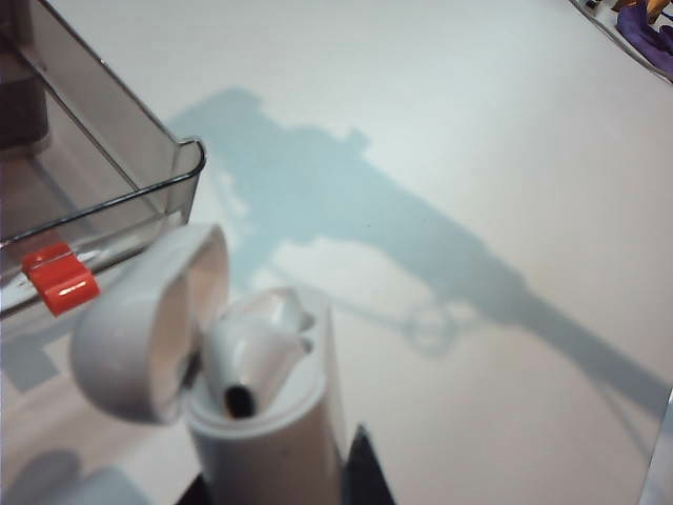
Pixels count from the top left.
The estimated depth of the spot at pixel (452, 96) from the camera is 505 millimetres.
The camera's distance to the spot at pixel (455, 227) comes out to 371 millimetres.
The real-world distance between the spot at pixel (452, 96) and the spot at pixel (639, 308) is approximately 271 millimetres.
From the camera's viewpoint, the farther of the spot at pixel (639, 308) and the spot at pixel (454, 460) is the spot at pixel (639, 308).
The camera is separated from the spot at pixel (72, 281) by 155 millimetres.
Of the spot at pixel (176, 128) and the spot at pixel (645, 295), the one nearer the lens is the spot at pixel (176, 128).
